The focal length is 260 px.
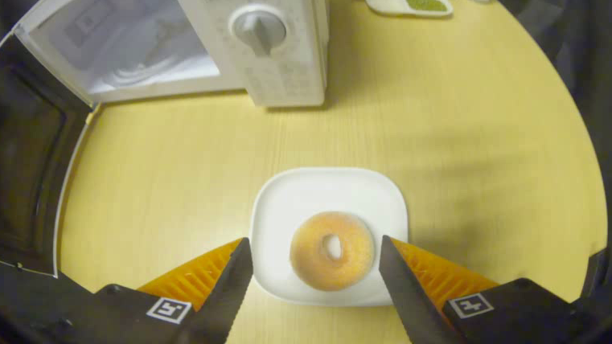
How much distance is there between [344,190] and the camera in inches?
9.46

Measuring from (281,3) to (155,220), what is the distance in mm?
286

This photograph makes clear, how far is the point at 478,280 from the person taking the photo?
8.9 cm

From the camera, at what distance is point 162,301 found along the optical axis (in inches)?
2.92

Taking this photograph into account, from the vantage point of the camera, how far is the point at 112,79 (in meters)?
0.30

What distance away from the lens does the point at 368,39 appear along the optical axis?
304 millimetres

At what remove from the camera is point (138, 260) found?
0.814 feet

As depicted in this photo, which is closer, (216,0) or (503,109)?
(216,0)

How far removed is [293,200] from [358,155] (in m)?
0.08

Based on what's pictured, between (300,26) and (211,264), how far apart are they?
0.607ft

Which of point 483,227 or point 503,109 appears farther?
point 503,109

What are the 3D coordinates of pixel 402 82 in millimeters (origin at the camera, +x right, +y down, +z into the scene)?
(117, -120, 274)

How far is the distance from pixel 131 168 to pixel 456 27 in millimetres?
540

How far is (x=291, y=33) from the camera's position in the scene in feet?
0.54

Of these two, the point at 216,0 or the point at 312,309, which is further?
the point at 312,309

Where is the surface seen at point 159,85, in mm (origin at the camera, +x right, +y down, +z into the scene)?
(-200, -125, 286)

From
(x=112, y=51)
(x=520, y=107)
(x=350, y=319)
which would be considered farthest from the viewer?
(x=112, y=51)

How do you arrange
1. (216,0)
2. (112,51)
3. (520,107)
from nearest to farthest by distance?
1. (216,0)
2. (520,107)
3. (112,51)

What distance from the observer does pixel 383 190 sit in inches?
9.19

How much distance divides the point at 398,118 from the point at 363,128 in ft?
0.14

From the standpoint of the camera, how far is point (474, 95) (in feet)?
0.83

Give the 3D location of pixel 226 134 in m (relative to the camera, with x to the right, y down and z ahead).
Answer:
(-0.094, -0.048, 0.288)

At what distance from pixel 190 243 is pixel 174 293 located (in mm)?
179
